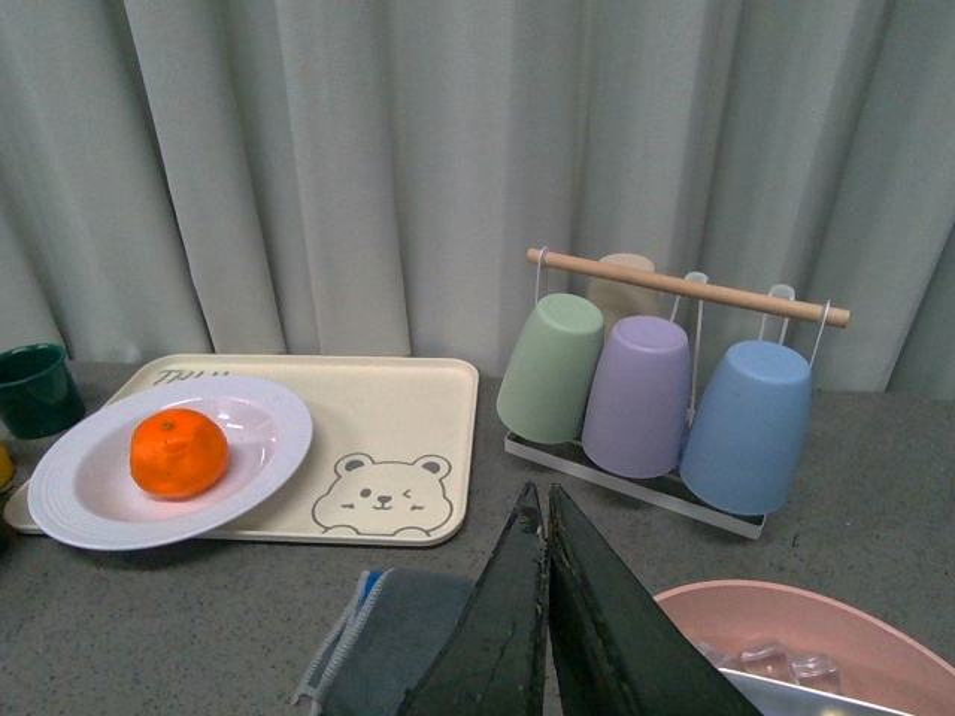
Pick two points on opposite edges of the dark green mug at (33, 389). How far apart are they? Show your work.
True size ≈ 9.5 cm
Edges: (20, 348), (49, 434)
Size in pixels = √((49 − 20)² + (434 − 348)²) = 91 px
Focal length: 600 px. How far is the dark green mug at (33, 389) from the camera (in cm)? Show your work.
Distance from the camera = focal length × true size ÷ size in pixels = 600 × 9.5 ÷ 91 = 62.6 cm
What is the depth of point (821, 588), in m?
0.428
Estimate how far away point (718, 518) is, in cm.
47.3
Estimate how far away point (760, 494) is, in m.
0.408
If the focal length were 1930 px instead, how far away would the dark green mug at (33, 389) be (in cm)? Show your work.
Distance from the camera = focal length × true size ÷ size in pixels = 1930 × 9.5 ÷ 91 = 201.5 cm
